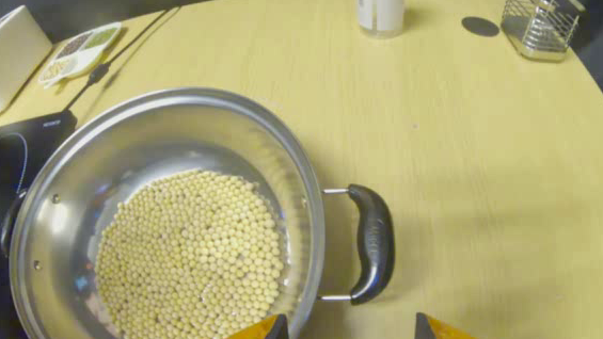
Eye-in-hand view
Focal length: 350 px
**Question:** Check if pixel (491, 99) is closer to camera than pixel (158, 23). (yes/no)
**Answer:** Yes

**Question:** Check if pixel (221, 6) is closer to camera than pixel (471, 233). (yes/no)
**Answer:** No

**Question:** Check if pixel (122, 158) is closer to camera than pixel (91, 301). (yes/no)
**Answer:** No

